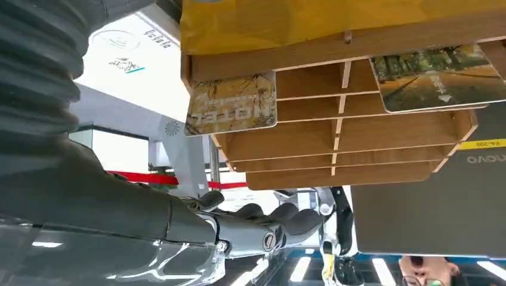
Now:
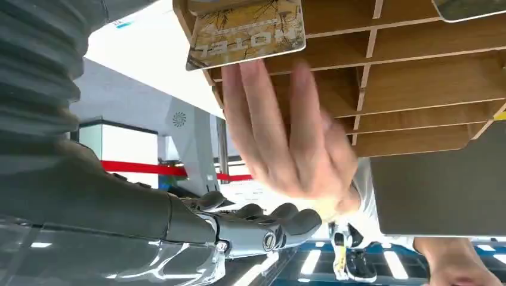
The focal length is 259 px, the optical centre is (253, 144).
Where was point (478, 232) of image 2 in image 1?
[441, 252]
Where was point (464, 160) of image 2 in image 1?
[431, 186]
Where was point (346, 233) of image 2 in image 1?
[335, 242]
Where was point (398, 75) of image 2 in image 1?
[368, 121]
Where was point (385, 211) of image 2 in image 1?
[362, 232]
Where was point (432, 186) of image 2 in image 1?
[403, 209]
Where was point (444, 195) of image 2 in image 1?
[413, 218]
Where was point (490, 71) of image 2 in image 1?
[443, 120]
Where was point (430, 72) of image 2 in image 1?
[395, 119]
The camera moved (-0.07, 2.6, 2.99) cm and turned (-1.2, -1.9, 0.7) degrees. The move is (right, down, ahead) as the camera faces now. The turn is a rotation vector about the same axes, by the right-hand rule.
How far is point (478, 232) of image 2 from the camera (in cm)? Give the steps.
Match in image 1: (441, 252)
Lens distortion: small
Without the rotation = (441, 252) rotated by (1.2, 1.9, -0.7) degrees = (454, 246)
Disparity in x = 454 - 478 = -24 px
Pixels from centre = 454 - 253 = 201 px
Depth = (focal length * move right - pixels from centre * move ahead) / disparity = (259 * (-0.07) - 201 * 2.99) / (-24) = (-18.13 - 600.99) / (-24) = -619.12 / (-24) = 25.8 cm
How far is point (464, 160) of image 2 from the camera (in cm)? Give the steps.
Match in image 1: (431, 186)
Lens distortion: small
Without the rotation = (431, 186) rotated by (1.2, 1.9, -0.7) degrees = (444, 179)
Disparity in x = 444 - 464 = -20 px
Pixels from centre = 444 - 253 = 191 px
Depth = (focal length * move right - pixels from centre * move ahead) / disparity = (259 * (-0.07) - 191 * 2.99) / (-20) = (-18.13 - 571.09) / (-20) = -589.22 / (-20) = 29.5 cm
